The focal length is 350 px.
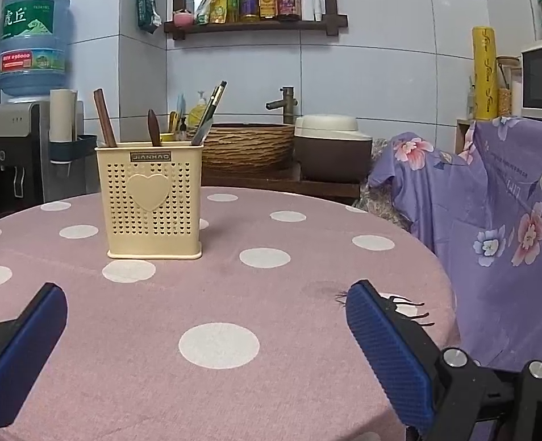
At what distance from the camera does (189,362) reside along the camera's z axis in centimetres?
27.2

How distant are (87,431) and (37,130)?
98.8 centimetres

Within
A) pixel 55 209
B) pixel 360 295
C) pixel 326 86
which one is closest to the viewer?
pixel 360 295

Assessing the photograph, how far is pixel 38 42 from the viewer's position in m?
0.833

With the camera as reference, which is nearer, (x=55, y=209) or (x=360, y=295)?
(x=360, y=295)

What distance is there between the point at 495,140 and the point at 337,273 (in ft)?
3.010

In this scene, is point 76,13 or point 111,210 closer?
point 111,210

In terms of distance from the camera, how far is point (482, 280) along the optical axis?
84.3 cm

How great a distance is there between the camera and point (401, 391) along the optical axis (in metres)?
0.079

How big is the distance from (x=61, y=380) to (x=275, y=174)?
0.927 meters

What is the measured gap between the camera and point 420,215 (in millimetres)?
904

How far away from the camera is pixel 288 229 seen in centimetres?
61.0

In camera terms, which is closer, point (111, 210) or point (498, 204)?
point (111, 210)

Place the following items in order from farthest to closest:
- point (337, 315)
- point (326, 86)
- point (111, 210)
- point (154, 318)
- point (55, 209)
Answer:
point (326, 86) → point (55, 209) → point (111, 210) → point (337, 315) → point (154, 318)

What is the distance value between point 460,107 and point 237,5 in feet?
3.412

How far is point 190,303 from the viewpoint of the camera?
0.364 meters

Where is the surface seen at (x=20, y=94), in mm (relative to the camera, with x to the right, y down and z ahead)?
(-821, -411, 882)

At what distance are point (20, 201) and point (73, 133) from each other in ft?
1.022

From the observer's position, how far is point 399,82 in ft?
4.292

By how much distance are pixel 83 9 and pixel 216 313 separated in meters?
1.227

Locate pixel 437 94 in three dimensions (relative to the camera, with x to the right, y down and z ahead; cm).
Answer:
(73.2, -50.3, 129.8)

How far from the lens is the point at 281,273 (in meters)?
0.447

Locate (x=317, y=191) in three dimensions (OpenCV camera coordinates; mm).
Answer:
(136, -81, 1002)
